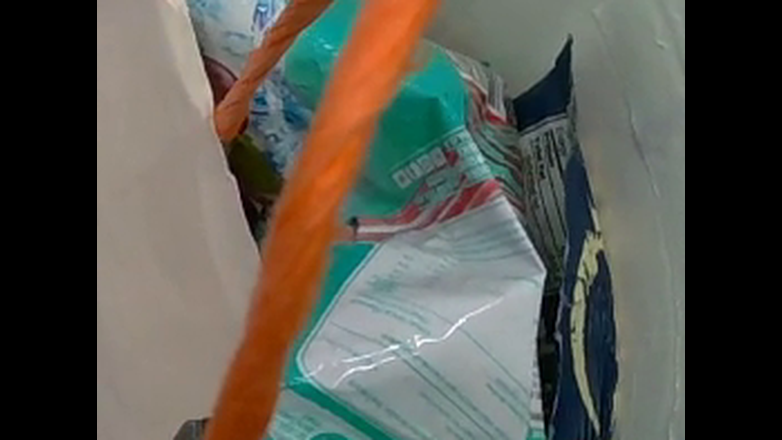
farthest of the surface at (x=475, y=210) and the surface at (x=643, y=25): The surface at (x=643, y=25).
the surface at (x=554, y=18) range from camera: 264 mm.
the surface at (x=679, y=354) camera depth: 249 mm.
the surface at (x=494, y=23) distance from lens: 269 mm.
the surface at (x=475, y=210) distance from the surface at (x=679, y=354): 78 mm.
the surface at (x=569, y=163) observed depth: 267 mm.
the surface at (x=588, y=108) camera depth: 269 mm.
